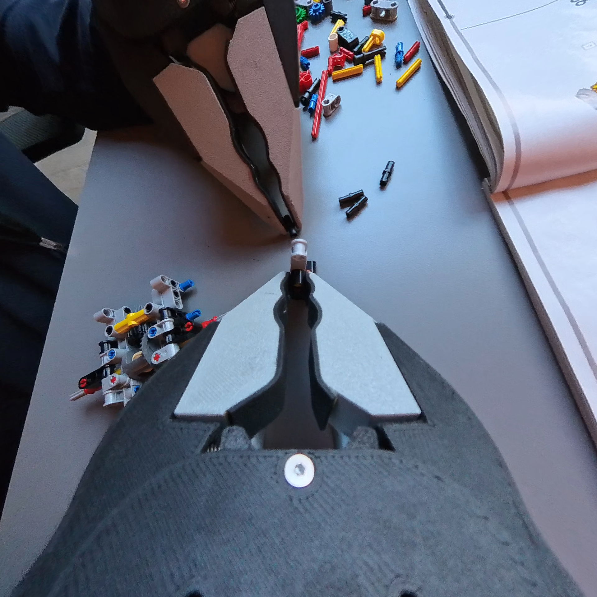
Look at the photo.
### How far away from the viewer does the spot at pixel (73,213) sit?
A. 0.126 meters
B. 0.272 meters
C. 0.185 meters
B

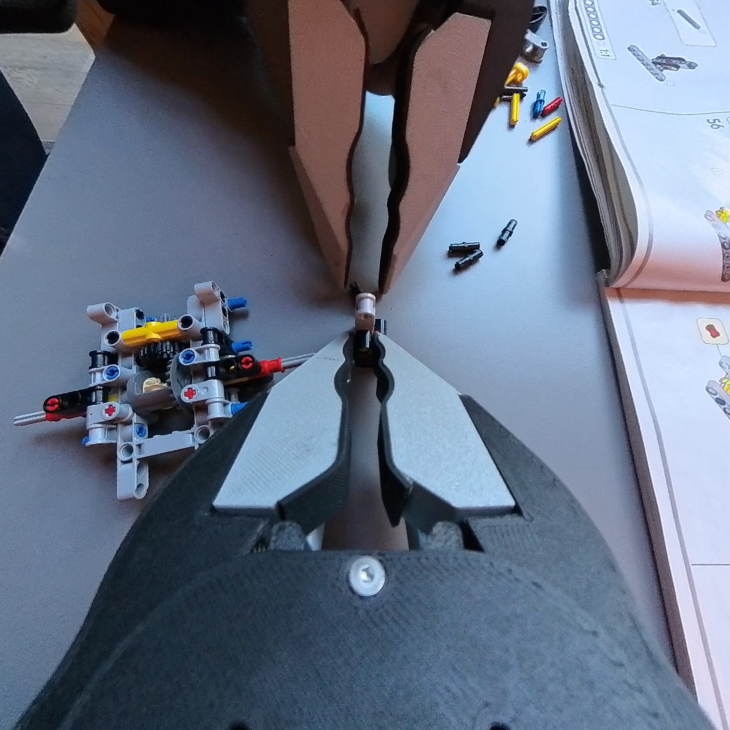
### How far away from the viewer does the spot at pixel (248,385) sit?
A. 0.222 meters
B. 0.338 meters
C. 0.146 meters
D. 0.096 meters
C

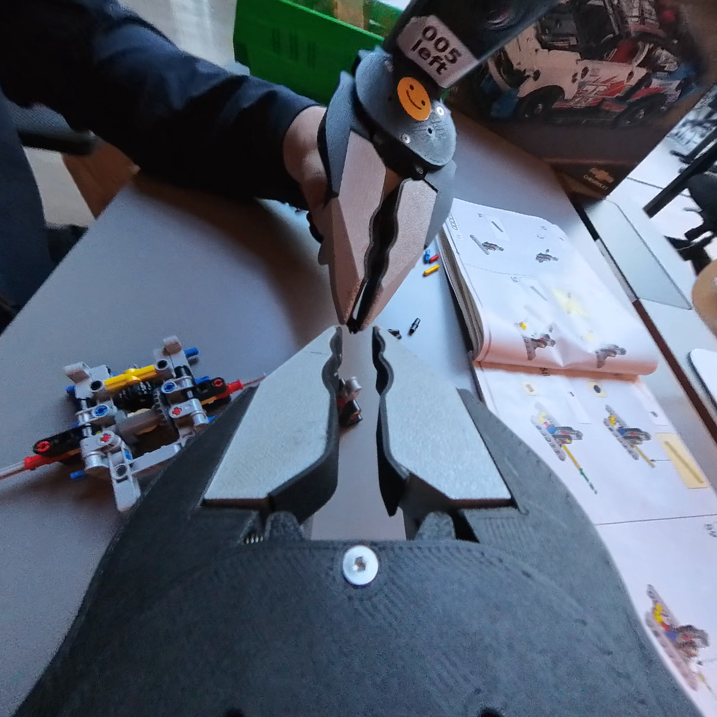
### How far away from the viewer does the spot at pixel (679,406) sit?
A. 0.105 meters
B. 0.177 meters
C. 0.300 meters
C

